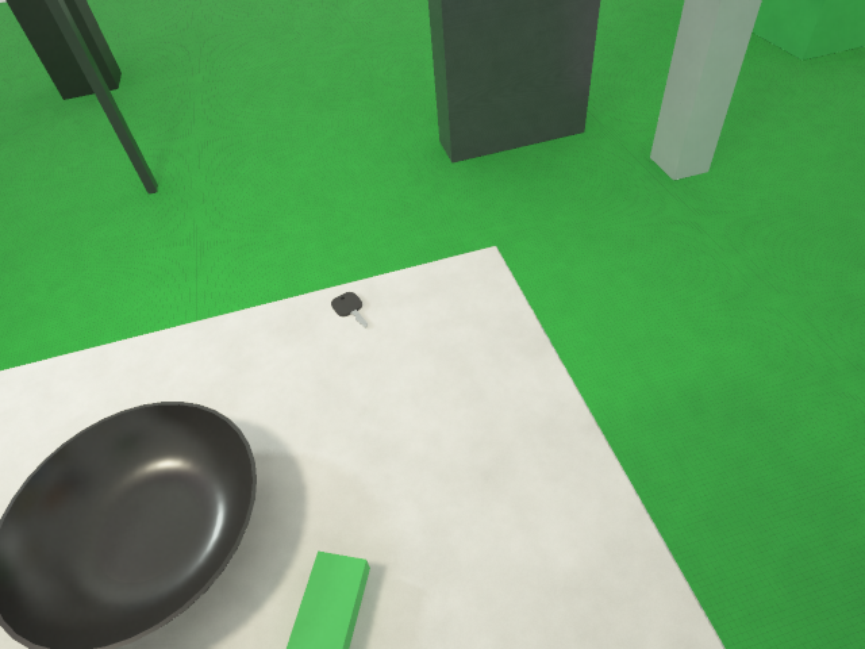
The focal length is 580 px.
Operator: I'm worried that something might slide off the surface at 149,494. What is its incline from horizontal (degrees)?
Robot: 0
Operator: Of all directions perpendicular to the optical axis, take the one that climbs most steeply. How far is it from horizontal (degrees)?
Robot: 42
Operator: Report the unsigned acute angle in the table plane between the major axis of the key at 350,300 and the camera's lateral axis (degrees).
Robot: 56
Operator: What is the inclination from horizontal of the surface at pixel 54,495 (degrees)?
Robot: 45
